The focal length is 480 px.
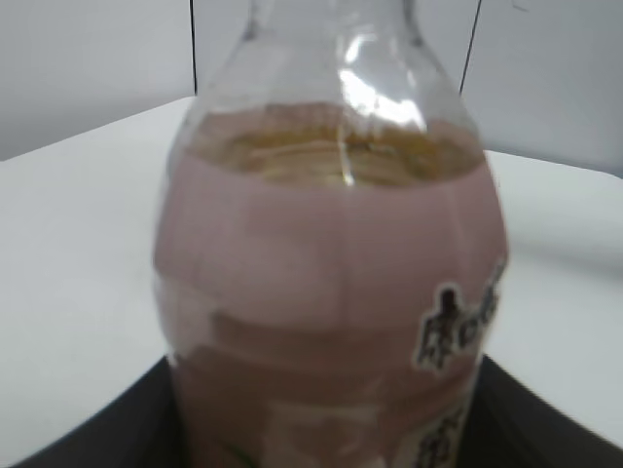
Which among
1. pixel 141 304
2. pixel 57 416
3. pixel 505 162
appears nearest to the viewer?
pixel 57 416

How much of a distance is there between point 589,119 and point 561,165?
49 millimetres

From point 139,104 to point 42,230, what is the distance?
0.311 m

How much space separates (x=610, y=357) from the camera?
248 millimetres

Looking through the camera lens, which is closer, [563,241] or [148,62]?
[563,241]

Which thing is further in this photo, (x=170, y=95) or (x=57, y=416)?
(x=170, y=95)

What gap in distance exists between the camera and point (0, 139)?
461mm

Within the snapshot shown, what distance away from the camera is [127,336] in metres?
0.230

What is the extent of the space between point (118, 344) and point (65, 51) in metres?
0.381

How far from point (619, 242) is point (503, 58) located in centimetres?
21.7

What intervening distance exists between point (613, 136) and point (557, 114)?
0.055 m

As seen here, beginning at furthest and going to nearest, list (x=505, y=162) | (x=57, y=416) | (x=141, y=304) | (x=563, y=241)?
(x=505, y=162) > (x=563, y=241) > (x=141, y=304) > (x=57, y=416)

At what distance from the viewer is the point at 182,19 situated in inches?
23.31

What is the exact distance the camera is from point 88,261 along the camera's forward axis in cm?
28.1

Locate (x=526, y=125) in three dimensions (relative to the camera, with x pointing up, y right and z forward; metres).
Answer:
(0.096, 0.221, 0.497)

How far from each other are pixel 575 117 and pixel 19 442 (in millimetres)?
507

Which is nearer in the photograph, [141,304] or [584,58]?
[141,304]

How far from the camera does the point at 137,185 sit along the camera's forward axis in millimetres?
375

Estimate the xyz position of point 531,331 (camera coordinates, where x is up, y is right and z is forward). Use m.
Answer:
(-0.061, 0.119, 0.262)

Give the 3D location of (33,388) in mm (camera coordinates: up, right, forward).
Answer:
(-70, -115, 199)

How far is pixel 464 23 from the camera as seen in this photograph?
0.478 metres

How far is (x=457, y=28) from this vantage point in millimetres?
482

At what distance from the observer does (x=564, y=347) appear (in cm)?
25.3
